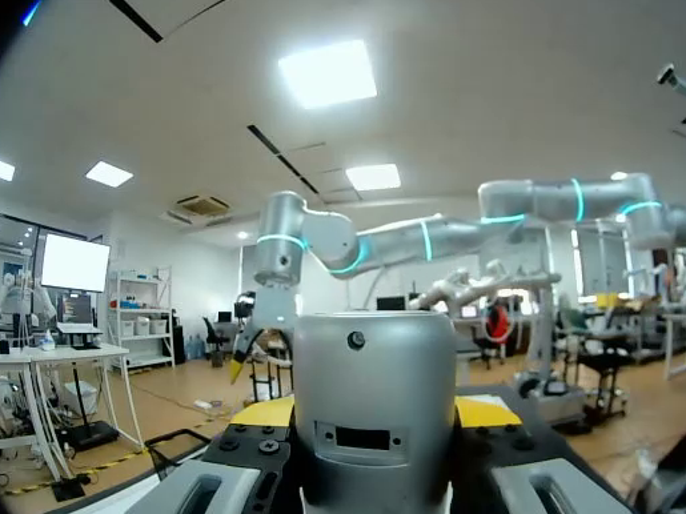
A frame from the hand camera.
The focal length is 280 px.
Between the spot at (333, 169) and the spot at (430, 424), how far is it (meters)? -> 3.41 meters.
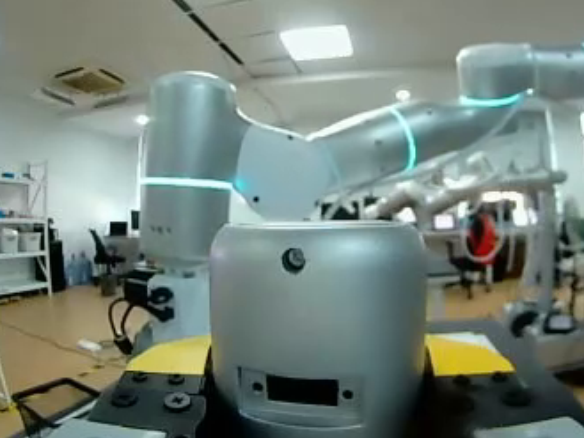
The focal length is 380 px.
Between the spot at (339, 93) and the spot at (284, 25), how far is it (meters)? -> 1.64 meters.
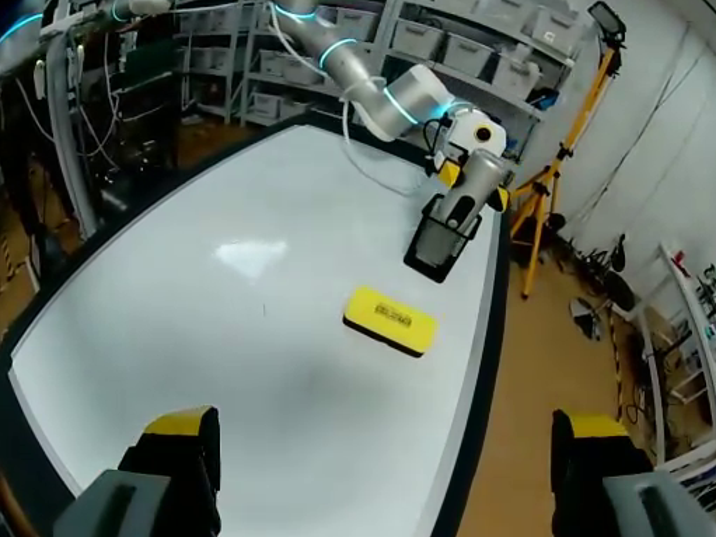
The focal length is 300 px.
Between the spot at (289, 234) and the spot at (573, 236), how far is it (meters)? -> 2.66 meters.
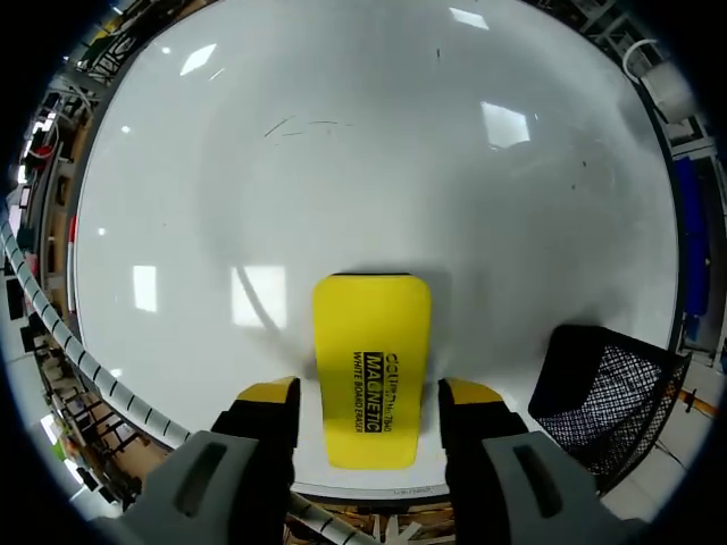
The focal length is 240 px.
Between the spot at (398, 239) and the spot at (486, 357), how far is it (meters)? -> 0.09 meters.
